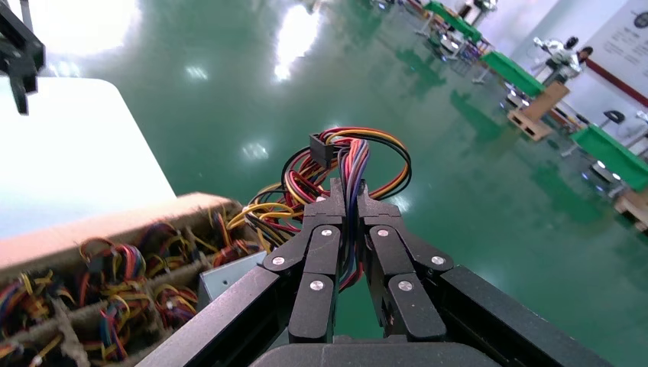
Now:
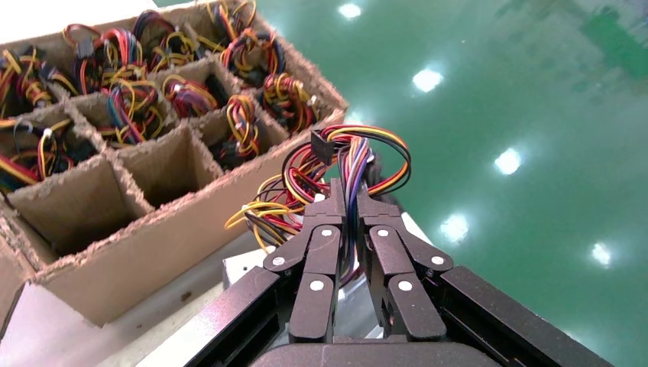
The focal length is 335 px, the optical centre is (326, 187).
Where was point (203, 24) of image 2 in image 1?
[202, 226]
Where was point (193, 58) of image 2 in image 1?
[188, 259]
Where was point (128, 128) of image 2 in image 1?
[115, 348]
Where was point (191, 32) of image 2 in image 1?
[190, 234]
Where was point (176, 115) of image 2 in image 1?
[162, 324]
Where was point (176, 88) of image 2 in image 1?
[169, 305]
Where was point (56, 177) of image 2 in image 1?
out of view
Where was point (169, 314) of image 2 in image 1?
out of view
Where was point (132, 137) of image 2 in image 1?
[116, 355]
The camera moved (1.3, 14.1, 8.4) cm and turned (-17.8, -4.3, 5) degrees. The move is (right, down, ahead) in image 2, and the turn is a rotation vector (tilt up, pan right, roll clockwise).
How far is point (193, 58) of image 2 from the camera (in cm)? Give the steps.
Match in image 1: (188, 259)
Lens distortion: small
Without the rotation = (188, 259) rotated by (17.8, 4.3, -5) degrees = (221, 163)
Disparity in y = 163 − 58 = 105 px
Pixels from centre = 163 − 187 = -24 px
Depth = (focal length × move down − pixels from centre × move ahead) / disparity = (335 × 14.1 − (-24) × 8.4) / 105 = (4723.5 − (-201.6)) / 105 = 4925.1 / 105 = 46.9 cm
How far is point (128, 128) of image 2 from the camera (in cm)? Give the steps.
Match in image 1: (115, 348)
Lens distortion: small
Without the rotation = (115, 348) rotated by (17.8, 4.3, -5) degrees = (175, 244)
Disparity in y = 244 − 128 = 116 px
Pixels from centre = 244 − 187 = 57 px
Depth = (focal length × move down − pixels from centre × move ahead) / disparity = (335 × 14.1 − 57 × 8.4) / 116 = (4723.5 − 478.8) / 116 = 4244.7 / 116 = 36.6 cm
